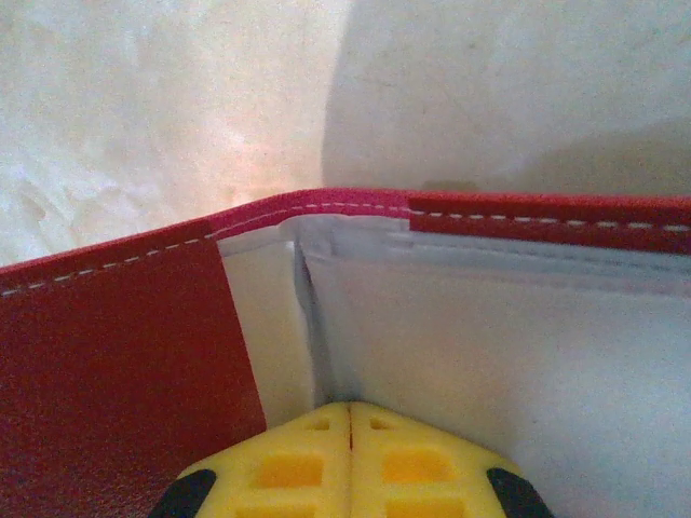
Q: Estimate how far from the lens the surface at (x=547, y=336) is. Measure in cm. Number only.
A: 6.5
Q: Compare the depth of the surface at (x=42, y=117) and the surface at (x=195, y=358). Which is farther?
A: surface at (x=42, y=117)
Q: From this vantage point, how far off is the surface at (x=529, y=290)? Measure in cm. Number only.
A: 6.4
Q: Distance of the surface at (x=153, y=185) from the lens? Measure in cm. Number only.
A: 10.0
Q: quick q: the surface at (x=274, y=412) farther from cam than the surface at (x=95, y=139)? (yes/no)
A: No
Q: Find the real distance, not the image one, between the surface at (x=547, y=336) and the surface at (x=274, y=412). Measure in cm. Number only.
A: 5.1
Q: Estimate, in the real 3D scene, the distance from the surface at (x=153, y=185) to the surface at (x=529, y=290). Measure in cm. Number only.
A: 8.4
